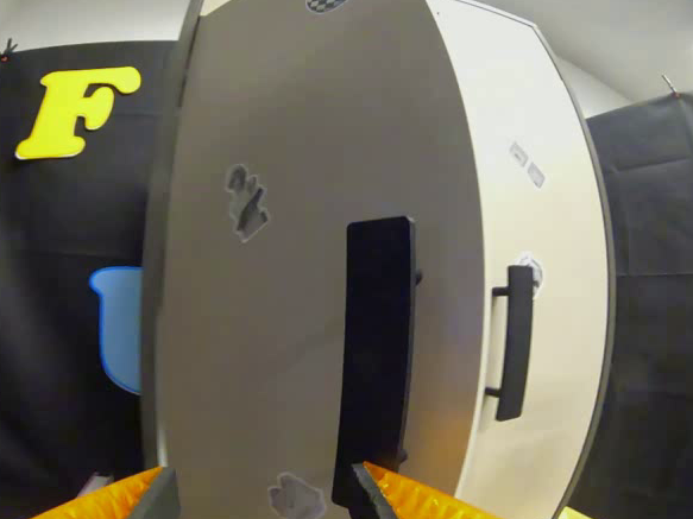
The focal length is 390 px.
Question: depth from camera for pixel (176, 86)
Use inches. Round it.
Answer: ~13 inches

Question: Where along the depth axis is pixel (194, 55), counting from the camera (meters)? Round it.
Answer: ~0.34 meters

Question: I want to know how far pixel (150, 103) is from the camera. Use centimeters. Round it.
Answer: ~81 centimeters

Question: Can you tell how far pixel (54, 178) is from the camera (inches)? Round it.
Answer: ~27 inches

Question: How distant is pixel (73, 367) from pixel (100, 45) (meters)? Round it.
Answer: ~1.02 meters

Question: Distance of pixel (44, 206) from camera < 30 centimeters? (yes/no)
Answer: no

